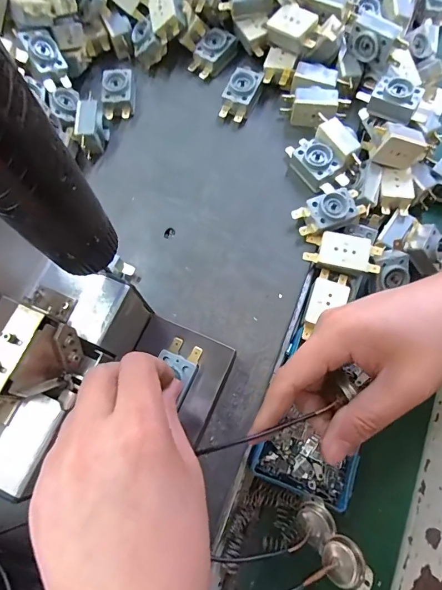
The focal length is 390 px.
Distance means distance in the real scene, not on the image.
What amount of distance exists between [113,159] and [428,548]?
0.40 metres

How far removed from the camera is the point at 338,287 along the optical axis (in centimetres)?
30.3

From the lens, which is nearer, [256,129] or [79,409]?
[79,409]

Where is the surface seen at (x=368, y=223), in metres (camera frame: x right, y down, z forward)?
(0.127, -0.061, 0.332)

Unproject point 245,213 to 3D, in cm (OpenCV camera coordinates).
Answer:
(2.1, -7.0, 33.0)

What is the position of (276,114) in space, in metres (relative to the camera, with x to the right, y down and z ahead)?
(0.052, -0.169, 0.360)

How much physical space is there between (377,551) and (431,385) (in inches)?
6.60

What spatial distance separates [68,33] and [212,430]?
36.1cm

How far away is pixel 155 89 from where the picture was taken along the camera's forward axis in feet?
1.23

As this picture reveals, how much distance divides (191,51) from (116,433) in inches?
14.01

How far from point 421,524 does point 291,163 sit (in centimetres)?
30.0

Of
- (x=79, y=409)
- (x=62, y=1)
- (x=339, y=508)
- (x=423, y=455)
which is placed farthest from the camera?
(x=62, y=1)

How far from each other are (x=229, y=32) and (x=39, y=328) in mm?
333

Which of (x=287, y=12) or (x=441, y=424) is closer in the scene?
(x=441, y=424)

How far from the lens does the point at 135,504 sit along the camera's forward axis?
0.15 meters

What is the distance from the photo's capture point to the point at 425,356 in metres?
0.20

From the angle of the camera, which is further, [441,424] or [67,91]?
[67,91]

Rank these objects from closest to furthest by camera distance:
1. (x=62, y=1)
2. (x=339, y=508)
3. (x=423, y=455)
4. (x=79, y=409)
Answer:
1. (x=79, y=409)
2. (x=339, y=508)
3. (x=423, y=455)
4. (x=62, y=1)

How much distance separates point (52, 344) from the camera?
0.665 feet

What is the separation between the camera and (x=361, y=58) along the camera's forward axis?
33.4cm

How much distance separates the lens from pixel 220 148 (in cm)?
35.0

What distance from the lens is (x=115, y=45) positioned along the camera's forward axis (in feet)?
1.22

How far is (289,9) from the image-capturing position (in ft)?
1.09
